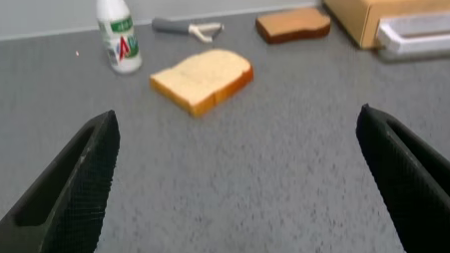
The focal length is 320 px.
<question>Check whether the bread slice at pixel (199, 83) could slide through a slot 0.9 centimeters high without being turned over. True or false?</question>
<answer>false</answer>
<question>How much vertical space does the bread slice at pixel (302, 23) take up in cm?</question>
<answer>approx. 2.3 centimeters</answer>
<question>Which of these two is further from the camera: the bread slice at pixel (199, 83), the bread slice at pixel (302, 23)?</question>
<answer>the bread slice at pixel (302, 23)</answer>
